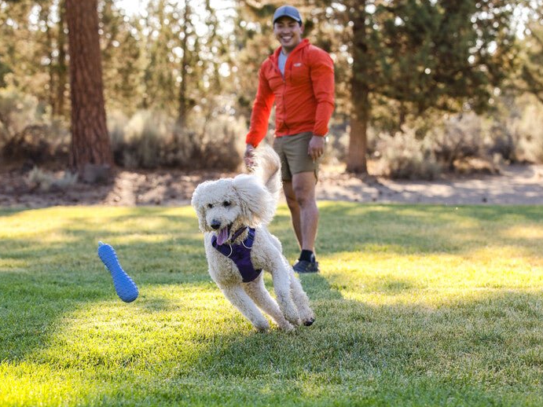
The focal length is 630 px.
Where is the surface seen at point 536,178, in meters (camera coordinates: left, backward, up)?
(-7.80, -18.50, 0.73)

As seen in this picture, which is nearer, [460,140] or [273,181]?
[273,181]

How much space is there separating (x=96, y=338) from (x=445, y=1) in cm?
1566

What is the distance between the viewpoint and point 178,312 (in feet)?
15.8

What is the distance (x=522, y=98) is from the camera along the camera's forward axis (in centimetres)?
3419

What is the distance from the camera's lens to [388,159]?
17.7 m

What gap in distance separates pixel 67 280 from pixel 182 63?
19.6 m

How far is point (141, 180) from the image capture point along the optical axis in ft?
49.0

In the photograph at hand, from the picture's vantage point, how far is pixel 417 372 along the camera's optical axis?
3409 millimetres

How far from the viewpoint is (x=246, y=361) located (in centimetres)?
370

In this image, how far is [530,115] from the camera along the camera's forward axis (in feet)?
89.7

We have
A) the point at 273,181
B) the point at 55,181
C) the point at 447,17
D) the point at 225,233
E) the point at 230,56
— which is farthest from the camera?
the point at 230,56

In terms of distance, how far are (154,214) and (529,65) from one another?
20.8 m

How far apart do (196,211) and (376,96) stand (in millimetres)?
14685

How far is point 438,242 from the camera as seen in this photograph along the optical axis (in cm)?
822

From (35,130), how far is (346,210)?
31.2ft

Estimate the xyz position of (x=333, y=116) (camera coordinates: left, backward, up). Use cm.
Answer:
(-196, -1982, 274)

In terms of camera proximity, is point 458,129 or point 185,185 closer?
point 185,185

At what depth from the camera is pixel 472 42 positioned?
16.3 m

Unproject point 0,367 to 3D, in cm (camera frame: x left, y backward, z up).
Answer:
(153, -356, -92)

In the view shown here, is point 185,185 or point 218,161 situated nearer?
point 185,185

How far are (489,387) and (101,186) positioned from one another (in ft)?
39.0

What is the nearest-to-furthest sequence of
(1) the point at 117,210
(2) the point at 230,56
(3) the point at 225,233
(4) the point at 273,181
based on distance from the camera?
(3) the point at 225,233, (4) the point at 273,181, (1) the point at 117,210, (2) the point at 230,56
